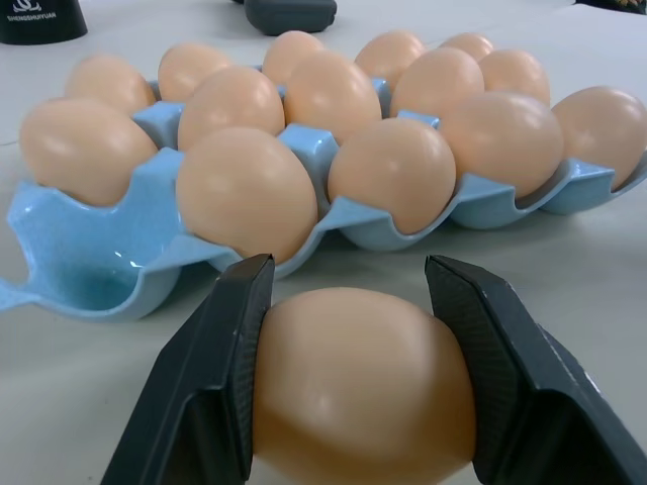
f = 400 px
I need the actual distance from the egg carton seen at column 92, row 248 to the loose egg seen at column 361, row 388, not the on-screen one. 9.9cm
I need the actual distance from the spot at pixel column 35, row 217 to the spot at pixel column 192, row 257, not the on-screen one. 5.2cm
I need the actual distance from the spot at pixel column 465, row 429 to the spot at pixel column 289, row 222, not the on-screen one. 6.8cm
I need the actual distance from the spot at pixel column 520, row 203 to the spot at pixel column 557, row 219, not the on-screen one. 4.0cm
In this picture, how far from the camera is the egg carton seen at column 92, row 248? 12.3cm
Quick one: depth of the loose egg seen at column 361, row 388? 6.8cm
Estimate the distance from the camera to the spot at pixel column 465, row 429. 6.9cm
